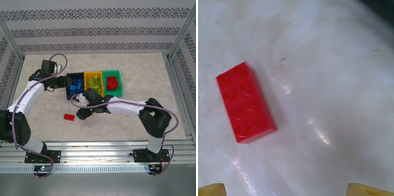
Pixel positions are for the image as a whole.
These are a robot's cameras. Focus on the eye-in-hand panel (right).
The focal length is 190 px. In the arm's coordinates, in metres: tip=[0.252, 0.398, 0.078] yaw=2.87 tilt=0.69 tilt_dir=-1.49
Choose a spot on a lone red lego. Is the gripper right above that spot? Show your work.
Lone red lego: pixel (245, 102)
Spot straight below the gripper: (308, 179)
Gap right in the picture ≈ -0.046 m
Gap up in the picture ≈ 0.061 m
Picture right, in the arm's axes = (cos(yaw), sin(yaw)) = (cos(2.87), sin(2.87)) = (-0.963, 0.268)
Picture up, in the arm's axes = (-sin(yaw), cos(yaw)) = (-0.268, -0.963)
Move = gap right × picture right + gap up × picture up = -0.046 × (-0.963, 0.268) + 0.061 × (-0.268, -0.963) = (0.028, -0.071) m
Target = tip + move = (0.252, 0.398) + (0.028, -0.071) = (0.280, 0.327) m
Length of the move = √(0.028² + (-0.071)²) = 0.076 m
Lined up (within 0.02 m)? 0.076 ≥ 0.02, so no
